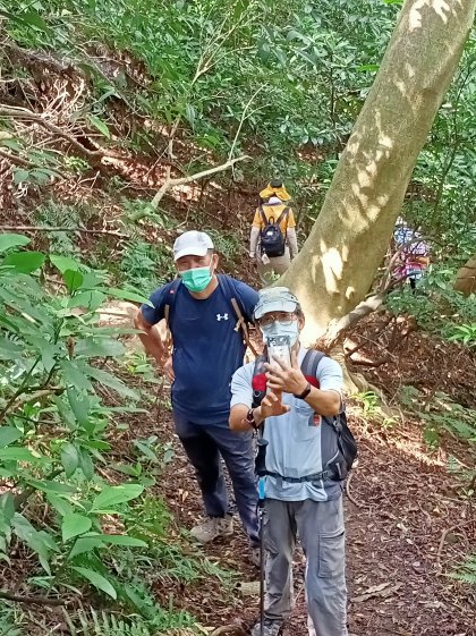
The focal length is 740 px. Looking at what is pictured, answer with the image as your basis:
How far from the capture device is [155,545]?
4.21 meters

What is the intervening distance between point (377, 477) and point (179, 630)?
317 centimetres

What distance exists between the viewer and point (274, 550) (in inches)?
146

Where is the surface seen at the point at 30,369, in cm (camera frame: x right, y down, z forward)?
(-57, 14, 203)

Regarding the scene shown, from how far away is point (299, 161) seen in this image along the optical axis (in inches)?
474

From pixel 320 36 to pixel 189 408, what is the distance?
22.5 feet

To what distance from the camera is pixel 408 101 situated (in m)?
6.79

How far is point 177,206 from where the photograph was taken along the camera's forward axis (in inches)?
443

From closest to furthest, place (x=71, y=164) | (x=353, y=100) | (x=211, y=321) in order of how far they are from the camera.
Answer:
(x=211, y=321) → (x=71, y=164) → (x=353, y=100)

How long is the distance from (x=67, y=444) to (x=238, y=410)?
1.34m

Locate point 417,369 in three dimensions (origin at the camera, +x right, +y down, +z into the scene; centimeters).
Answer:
(221, 63, 914)

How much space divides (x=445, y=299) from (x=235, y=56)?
14.3 ft

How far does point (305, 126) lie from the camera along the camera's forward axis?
1112cm

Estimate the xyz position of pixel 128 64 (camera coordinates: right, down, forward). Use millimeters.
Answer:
(-1196, -2777, 8142)

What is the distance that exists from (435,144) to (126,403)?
5.62 meters

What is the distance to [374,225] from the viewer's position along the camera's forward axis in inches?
274

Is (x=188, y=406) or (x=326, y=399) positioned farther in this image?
(x=188, y=406)

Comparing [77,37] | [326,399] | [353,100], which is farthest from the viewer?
[353,100]

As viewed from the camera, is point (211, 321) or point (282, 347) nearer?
point (282, 347)

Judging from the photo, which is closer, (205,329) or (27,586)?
(27,586)

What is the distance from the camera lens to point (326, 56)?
987cm

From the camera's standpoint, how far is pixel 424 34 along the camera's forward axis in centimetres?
678

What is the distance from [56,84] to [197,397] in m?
5.82
